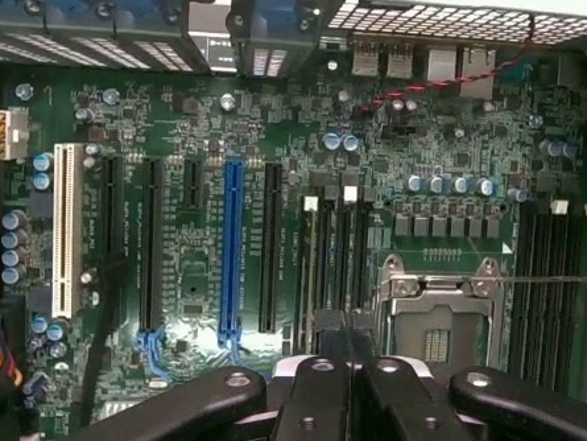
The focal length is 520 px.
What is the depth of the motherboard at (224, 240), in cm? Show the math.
Physical span ≈ 31.1 cm
Edge pixels: (3, 254), (578, 220)
Apparent span = √((578 - 3)² + (254 - 220)²) = 576 px
Depth = focal length × physical span / apparent span = 520 × 31.1 / 576 = 28.1 cm
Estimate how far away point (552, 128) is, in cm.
29.8
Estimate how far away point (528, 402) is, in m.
0.095
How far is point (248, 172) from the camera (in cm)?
27.8
